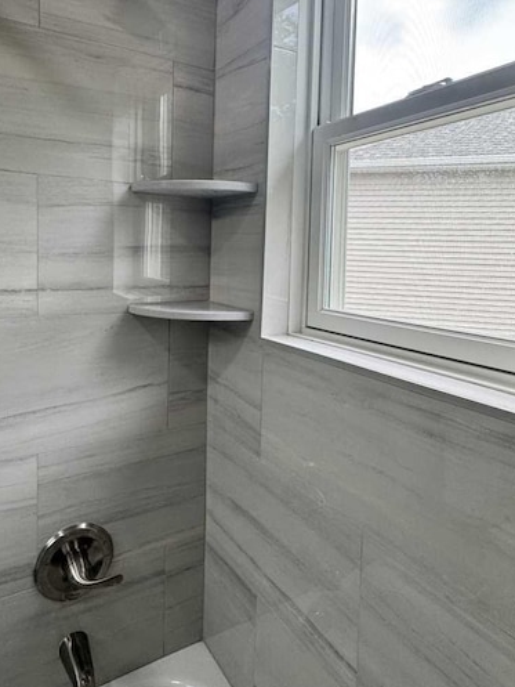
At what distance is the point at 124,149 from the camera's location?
1163 millimetres

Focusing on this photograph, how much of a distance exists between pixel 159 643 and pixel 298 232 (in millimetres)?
1160

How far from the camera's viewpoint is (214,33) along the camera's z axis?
123cm

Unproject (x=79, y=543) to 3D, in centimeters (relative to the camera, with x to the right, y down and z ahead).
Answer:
(-44, 48, 128)

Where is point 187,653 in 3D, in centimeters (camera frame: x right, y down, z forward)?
(-20, 84, 151)

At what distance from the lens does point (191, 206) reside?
1.28 meters

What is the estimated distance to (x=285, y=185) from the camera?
114cm

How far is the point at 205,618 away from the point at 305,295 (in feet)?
3.21

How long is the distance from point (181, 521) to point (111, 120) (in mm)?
1065

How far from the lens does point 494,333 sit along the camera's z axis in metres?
0.83

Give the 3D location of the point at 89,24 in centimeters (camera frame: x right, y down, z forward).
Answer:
(-39, -74, 107)

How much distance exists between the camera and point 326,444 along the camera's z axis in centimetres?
101

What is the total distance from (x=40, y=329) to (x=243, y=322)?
47 cm

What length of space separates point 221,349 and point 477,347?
668mm

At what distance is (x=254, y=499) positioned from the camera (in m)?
1.25

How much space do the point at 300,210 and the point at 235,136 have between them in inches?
10.2

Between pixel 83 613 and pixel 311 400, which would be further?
pixel 83 613

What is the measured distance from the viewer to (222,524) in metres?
1.40

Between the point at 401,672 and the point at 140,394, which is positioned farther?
the point at 140,394

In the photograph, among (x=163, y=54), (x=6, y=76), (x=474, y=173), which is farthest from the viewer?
(x=163, y=54)

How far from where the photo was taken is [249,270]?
1.20 m

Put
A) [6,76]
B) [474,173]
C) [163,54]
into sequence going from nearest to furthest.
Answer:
[474,173] → [6,76] → [163,54]
